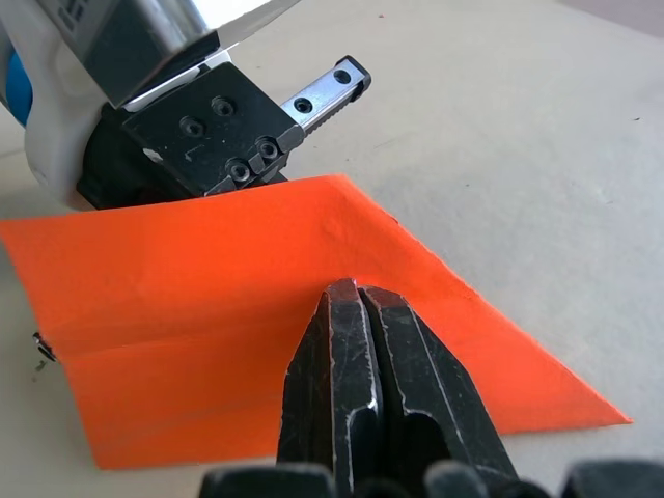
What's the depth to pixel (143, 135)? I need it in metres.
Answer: ~0.103 metres.
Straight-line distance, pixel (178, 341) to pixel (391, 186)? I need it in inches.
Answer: ~4.8 inches.
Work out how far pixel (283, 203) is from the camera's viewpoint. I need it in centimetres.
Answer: ~10.9 centimetres.
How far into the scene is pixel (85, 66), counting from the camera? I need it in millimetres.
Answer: ~89 millimetres.
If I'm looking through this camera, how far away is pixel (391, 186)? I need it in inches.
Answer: ~7.5 inches.
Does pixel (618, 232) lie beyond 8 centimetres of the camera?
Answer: Yes.
